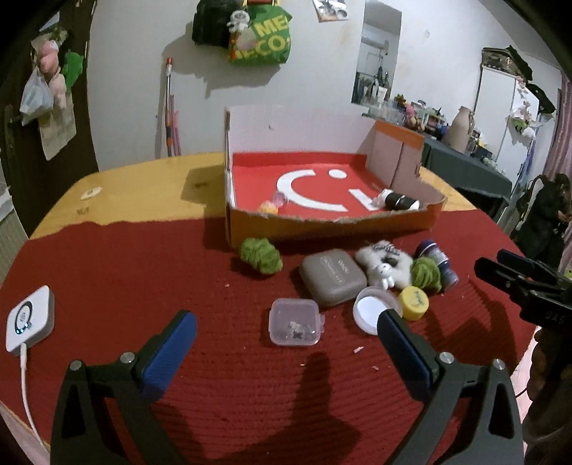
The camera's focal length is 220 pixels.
The real-world distance between pixel (202, 124) and pixel (230, 218) is approximately 1259 millimetres.
From the lens, pixel (121, 178) is about 335 millimetres away.
From the camera's viewpoint, the farther of pixel (230, 218) and pixel (202, 124) is pixel (202, 124).
Weighing pixel (385, 418) against pixel (162, 359) for camera distance, the nearer is pixel (162, 359).
The camera is separated from pixel (353, 77) by 1034 millimetres.
Measured point to point, pixel (121, 178) and pixel (353, 77) are 1395 millimetres apart.
